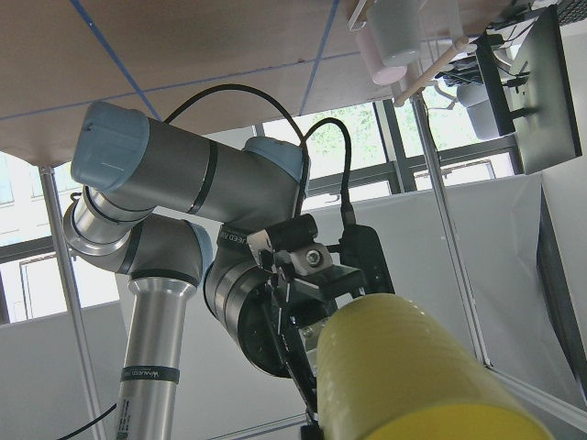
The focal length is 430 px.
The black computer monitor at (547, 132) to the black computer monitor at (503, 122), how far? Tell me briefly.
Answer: Straight line: 14.3 cm.
